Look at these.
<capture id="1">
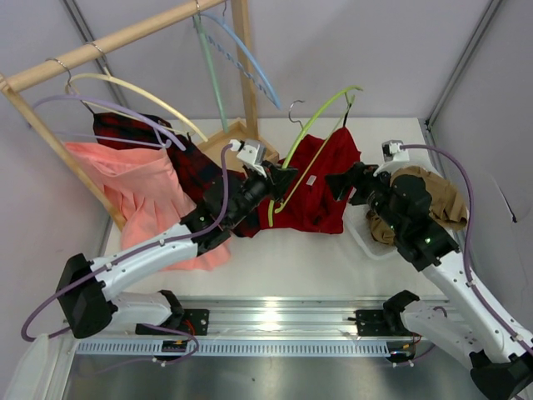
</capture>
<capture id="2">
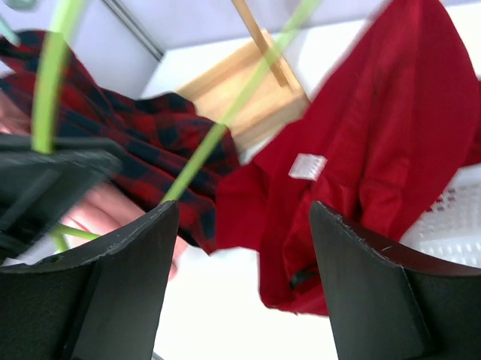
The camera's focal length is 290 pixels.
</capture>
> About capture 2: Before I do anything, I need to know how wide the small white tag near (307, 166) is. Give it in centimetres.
3.2
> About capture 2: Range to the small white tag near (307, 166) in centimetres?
32.2
